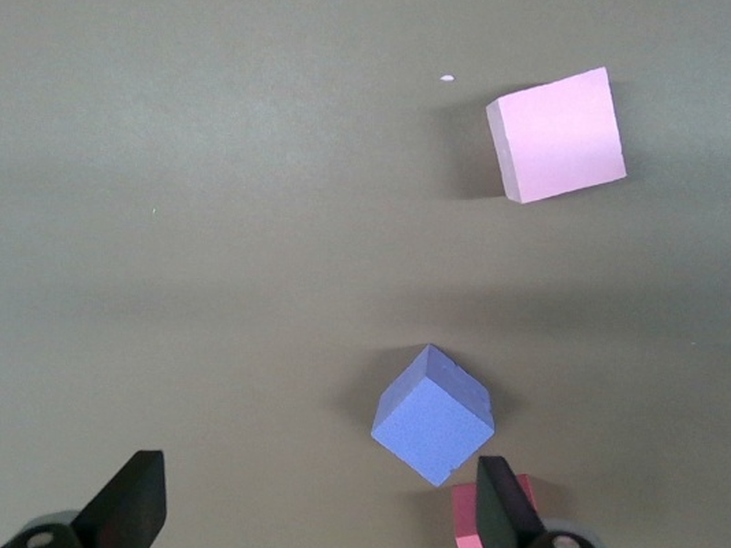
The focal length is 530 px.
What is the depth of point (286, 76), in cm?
36.7
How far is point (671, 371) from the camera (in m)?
0.382
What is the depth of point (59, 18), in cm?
37.7
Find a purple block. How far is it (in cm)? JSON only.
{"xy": [434, 419], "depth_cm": 35.0}
